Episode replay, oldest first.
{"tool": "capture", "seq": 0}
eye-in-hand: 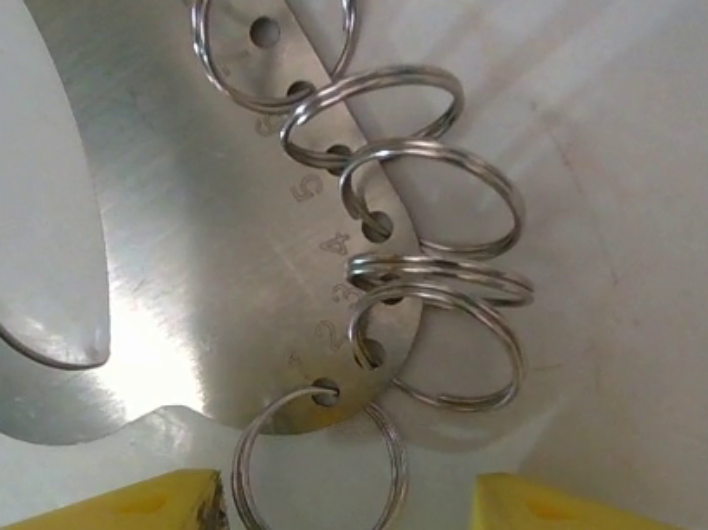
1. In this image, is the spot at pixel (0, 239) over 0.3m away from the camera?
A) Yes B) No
B
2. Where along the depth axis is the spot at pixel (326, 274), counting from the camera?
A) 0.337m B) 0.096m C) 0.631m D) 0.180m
B
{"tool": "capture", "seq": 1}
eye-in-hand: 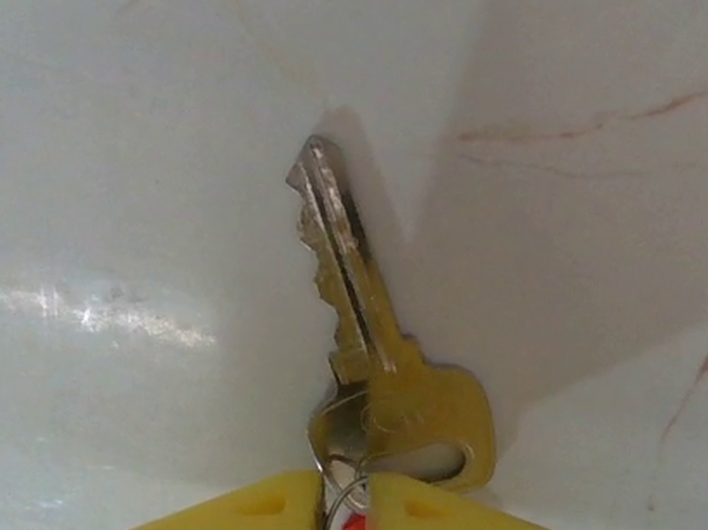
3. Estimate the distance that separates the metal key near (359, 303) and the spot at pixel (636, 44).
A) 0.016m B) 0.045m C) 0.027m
B
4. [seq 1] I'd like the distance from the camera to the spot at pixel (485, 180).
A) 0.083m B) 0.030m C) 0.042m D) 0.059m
A
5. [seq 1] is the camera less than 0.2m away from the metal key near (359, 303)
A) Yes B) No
A
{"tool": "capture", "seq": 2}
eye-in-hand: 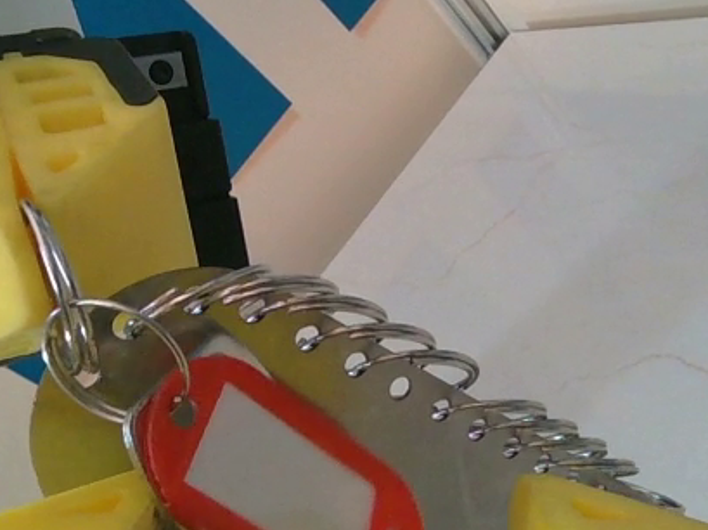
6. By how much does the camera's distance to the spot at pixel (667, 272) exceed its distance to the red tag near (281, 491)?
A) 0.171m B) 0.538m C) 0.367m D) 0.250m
C
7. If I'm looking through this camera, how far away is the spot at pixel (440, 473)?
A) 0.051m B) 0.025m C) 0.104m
C
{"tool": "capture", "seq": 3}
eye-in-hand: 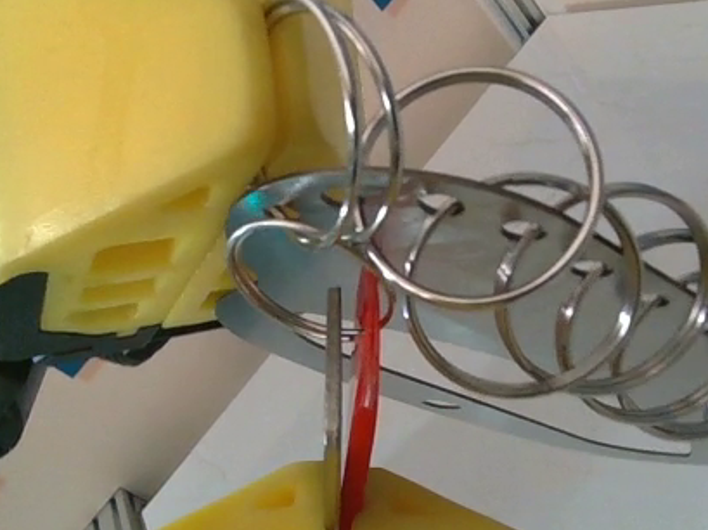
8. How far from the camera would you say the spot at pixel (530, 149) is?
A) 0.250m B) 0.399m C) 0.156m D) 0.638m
D
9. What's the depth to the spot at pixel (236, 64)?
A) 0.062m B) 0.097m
A
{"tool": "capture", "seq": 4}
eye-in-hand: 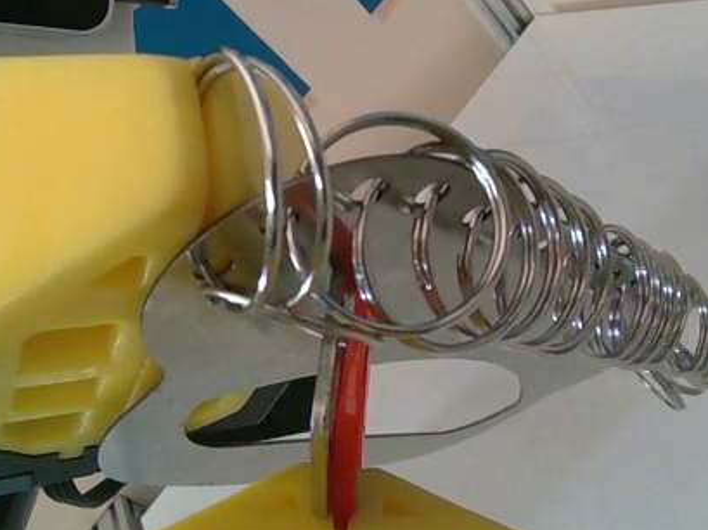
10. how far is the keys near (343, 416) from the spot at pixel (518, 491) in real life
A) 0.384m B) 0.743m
A
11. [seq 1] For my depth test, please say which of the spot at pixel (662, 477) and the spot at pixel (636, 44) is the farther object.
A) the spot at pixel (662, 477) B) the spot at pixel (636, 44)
A
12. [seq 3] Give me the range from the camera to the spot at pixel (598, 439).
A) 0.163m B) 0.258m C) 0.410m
C
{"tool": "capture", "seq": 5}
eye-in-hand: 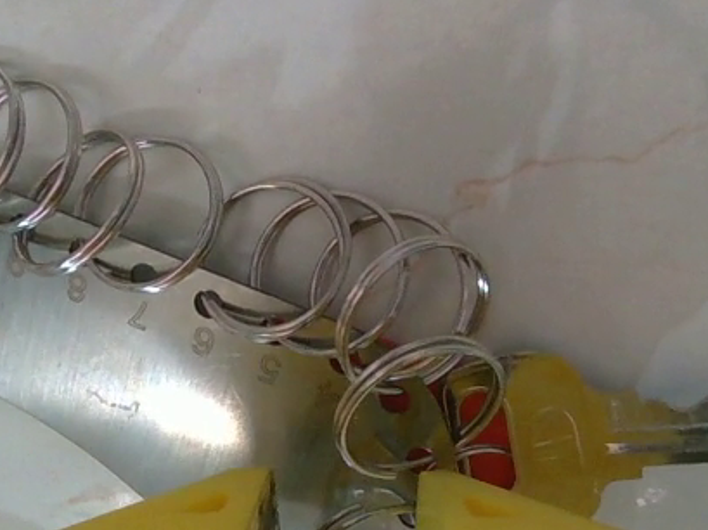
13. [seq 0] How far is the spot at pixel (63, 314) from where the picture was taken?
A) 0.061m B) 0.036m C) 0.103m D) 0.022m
C
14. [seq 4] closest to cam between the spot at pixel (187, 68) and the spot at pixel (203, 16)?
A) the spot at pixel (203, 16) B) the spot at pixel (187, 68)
B
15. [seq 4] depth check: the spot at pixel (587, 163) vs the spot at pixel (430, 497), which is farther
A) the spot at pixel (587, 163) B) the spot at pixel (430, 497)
A
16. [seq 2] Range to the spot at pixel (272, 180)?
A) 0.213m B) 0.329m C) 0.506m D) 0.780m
D
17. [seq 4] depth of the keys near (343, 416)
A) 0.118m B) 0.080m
B
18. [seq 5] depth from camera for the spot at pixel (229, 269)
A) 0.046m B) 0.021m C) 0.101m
C
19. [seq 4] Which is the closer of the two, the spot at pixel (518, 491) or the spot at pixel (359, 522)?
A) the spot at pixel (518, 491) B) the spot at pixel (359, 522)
B
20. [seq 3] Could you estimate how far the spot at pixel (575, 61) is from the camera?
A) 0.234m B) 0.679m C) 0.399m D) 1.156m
B
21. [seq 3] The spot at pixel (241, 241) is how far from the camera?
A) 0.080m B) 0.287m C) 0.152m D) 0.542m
A
